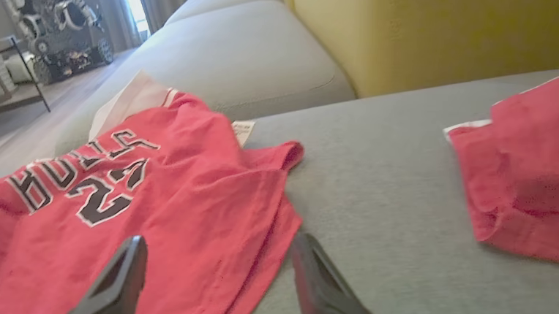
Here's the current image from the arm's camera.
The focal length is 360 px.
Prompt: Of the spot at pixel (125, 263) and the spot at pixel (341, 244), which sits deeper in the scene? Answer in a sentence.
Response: For the spot at pixel (125, 263) versus the spot at pixel (341, 244), the deeper object is the spot at pixel (341, 244).

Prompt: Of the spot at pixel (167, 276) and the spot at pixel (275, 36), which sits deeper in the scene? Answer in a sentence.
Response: For the spot at pixel (167, 276) versus the spot at pixel (275, 36), the deeper object is the spot at pixel (275, 36).

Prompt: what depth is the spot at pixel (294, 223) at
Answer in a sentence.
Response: The z-distance from the camera to the spot at pixel (294, 223) is 22.1 cm.

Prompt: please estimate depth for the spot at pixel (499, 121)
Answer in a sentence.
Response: From where the picture was taken, the spot at pixel (499, 121) is about 24.4 cm away.

